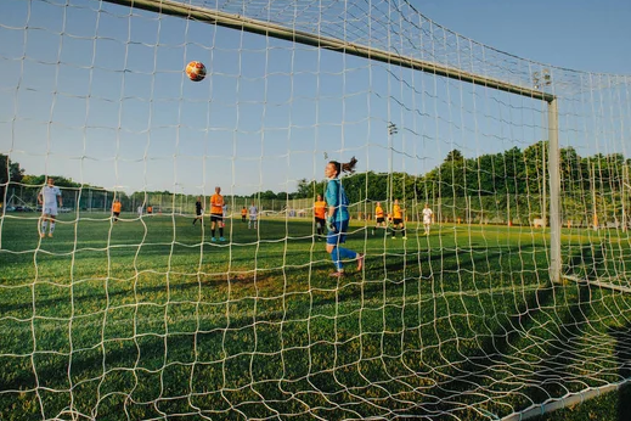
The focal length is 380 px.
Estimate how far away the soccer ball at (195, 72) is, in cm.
510.9
